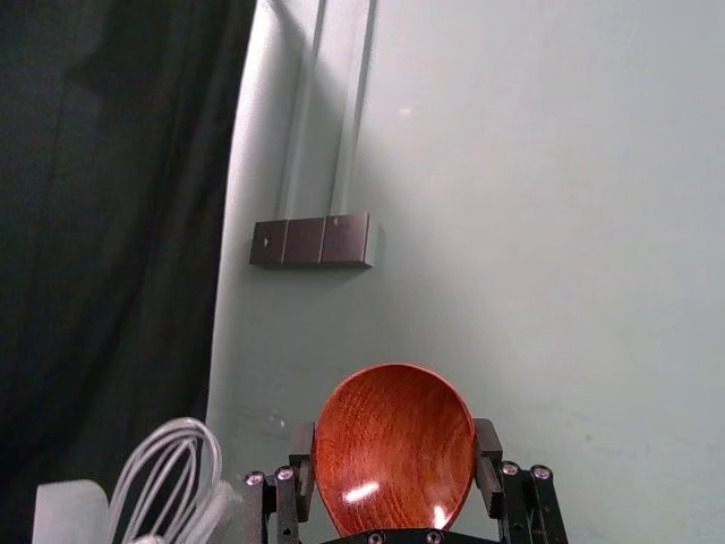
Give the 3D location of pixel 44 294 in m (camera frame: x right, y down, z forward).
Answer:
(-0.505, 0.034, 0.704)

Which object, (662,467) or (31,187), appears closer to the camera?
(662,467)

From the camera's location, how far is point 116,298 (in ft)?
2.60

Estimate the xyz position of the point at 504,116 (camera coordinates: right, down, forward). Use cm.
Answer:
(23.6, -25.8, 73.2)

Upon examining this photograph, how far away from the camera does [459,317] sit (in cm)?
69.0

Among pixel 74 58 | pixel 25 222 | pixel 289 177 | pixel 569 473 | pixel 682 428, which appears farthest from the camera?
pixel 289 177

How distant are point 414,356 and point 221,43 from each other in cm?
80.3

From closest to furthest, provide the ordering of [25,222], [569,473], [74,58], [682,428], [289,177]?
[682,428] < [569,473] < [25,222] < [74,58] < [289,177]

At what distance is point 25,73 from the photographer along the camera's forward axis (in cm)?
69.7

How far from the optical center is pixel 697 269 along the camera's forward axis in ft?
1.82

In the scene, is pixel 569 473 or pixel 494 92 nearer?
pixel 569 473

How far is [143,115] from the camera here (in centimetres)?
84.3

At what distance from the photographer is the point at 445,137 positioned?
77.8cm

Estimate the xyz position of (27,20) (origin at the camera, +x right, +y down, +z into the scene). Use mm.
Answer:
(-531, -401, 705)

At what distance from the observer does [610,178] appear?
0.63 m

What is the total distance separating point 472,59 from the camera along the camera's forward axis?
786 mm

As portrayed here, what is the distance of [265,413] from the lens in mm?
835

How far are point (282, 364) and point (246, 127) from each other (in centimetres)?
52.4

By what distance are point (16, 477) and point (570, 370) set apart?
2.754 feet

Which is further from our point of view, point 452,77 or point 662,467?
point 452,77

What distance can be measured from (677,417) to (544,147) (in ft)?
1.35

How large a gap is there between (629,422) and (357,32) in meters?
0.87

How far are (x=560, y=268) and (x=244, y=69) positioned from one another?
812 millimetres
